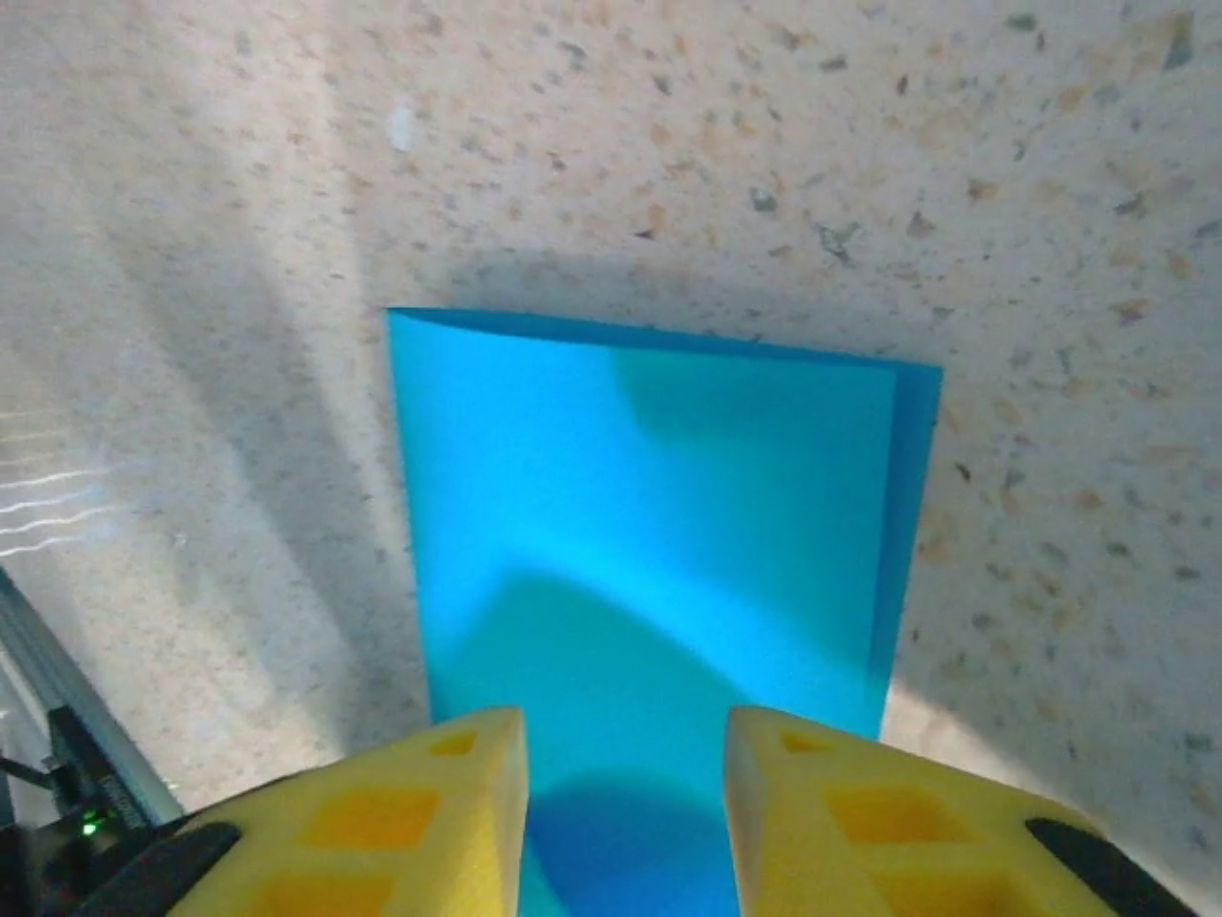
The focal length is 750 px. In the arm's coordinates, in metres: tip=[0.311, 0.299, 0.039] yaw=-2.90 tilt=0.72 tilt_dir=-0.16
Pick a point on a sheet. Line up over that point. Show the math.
Sheet: pixel (650, 516)
Spot straight below the gripper: (729, 670)
Error right in the picture ≈ -0.012 m
Error up in the picture ≈ 0.023 m
Picture right, in the arm's axes = (cos(yaw), sin(yaw)) = (cos(-2.90), sin(-2.90)) = (-0.971, -0.239)
Picture up, in the arm's axes = (-sin(yaw), cos(yaw)) = (0.239, -0.971)
Move = error right × picture right + error up × picture up = -0.012 × (-0.971, -0.239) + 0.023 × (0.239, -0.971) = (0.017, -0.019) m
Target = tip + move = (0.311, 0.299) + (0.017, -0.019) = (0.328, 0.280) m
Distance to move = √(0.017² + (-0.019)²) = 0.025 m
Lined up before moving (within 0.02 m)? 0.025 ≥ 0.02, so no
